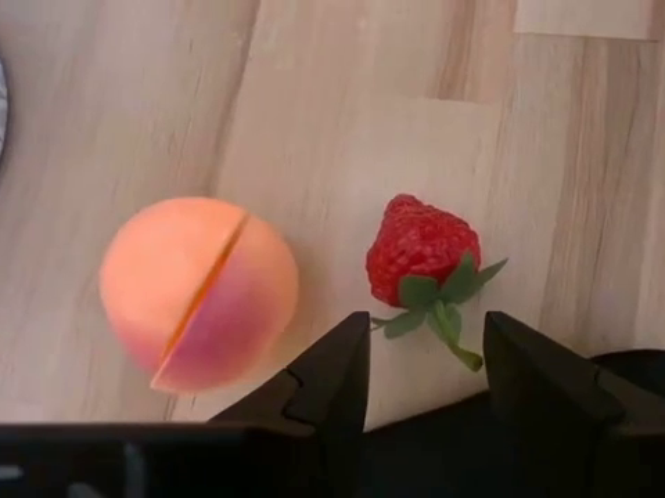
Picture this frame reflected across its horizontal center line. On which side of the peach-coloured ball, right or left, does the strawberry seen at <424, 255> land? Right
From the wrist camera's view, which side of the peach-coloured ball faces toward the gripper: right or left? Right
